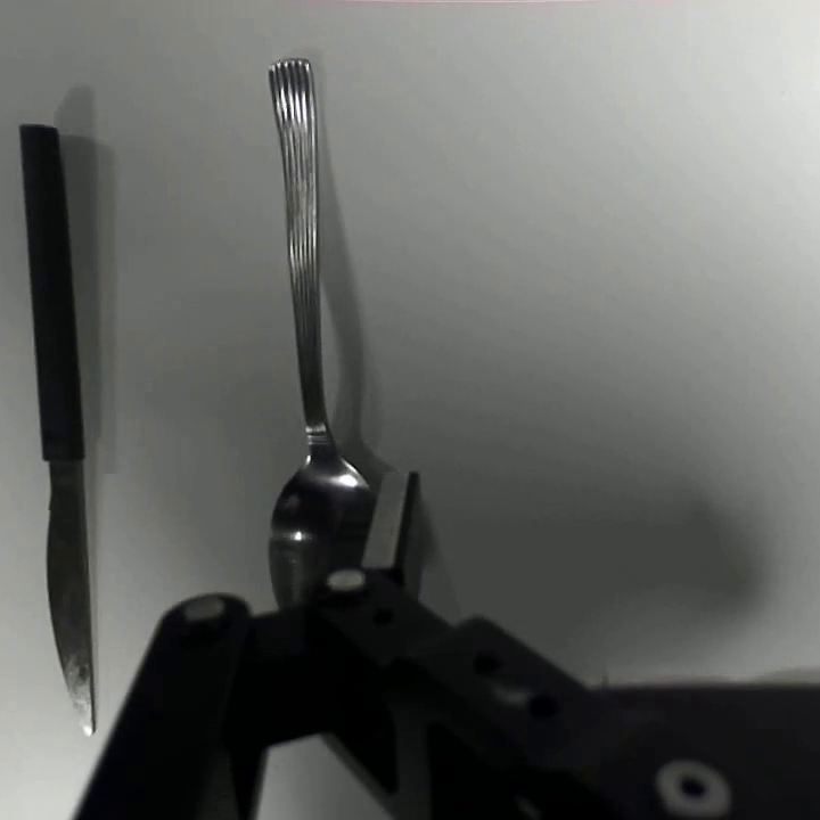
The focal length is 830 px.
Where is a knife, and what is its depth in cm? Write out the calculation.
Pixel: (55, 308)
Opposite edges: (42, 126), (78, 711)
Apparent size = √((78 - 42)² + (711 - 126)²) = 586 px
True size ≈ 20.9 cm
Distance from the camera = focal length · true size / apparent size = 830 · 20.9 / 586 = 29.6 cm
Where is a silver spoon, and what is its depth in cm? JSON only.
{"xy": [304, 249], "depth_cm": 26.0}
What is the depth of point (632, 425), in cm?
24.8
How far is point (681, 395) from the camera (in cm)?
24.3
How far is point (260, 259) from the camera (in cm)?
26.5
